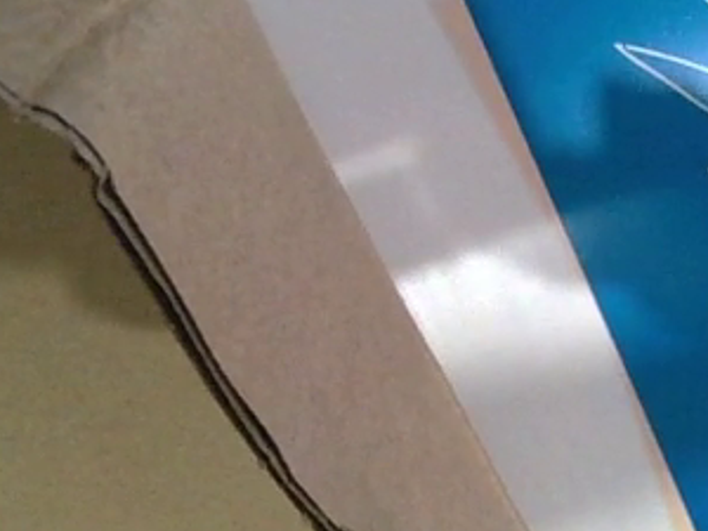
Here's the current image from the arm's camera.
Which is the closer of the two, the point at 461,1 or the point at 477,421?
the point at 461,1

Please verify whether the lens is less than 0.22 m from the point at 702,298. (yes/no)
no

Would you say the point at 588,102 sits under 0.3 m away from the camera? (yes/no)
no

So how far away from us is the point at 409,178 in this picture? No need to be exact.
0.50 m

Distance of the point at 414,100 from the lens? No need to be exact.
0.48 m

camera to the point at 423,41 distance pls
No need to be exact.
0.47 m

